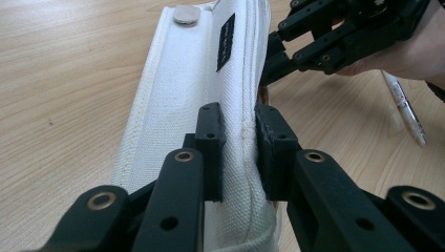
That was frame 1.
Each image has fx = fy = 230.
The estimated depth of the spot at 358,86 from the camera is 0.29 m.
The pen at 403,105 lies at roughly 0.29 m from the camera.
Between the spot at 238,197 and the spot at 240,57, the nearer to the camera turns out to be the spot at 238,197.
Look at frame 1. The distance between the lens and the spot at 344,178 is 0.07 m.
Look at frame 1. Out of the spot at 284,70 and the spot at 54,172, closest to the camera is the spot at 54,172.
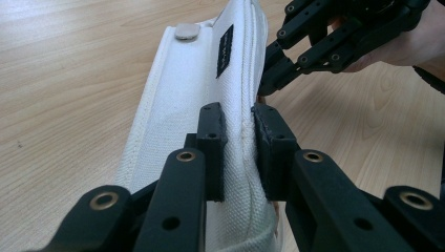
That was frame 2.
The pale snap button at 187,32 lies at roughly 0.24 m from the camera.
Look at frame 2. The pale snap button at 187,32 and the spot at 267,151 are 0.20 m apart.
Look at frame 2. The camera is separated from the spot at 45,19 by 0.23 m.
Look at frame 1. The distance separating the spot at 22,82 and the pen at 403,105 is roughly 0.40 m.
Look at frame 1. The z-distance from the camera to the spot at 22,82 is 0.17 m.
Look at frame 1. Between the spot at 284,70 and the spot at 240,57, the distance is 0.08 m.
